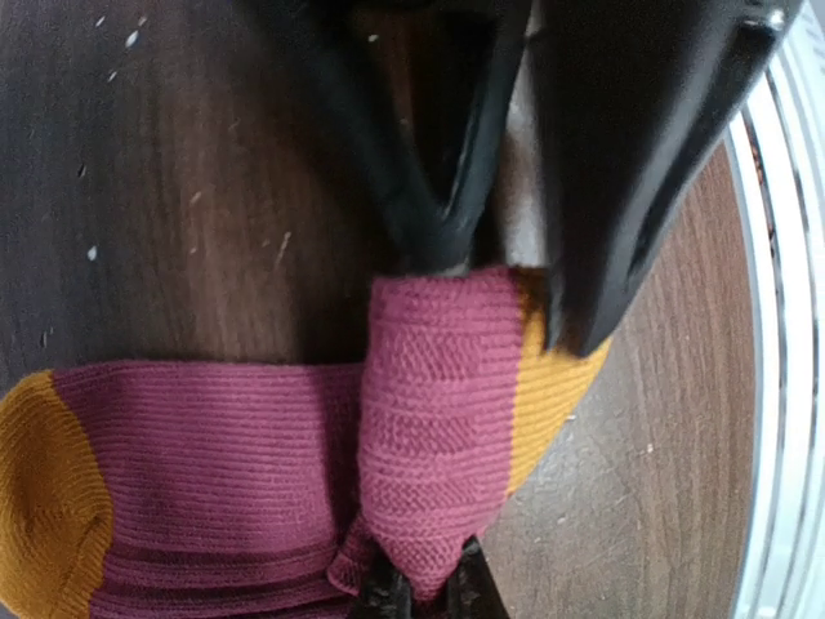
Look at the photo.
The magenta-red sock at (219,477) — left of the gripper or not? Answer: Yep
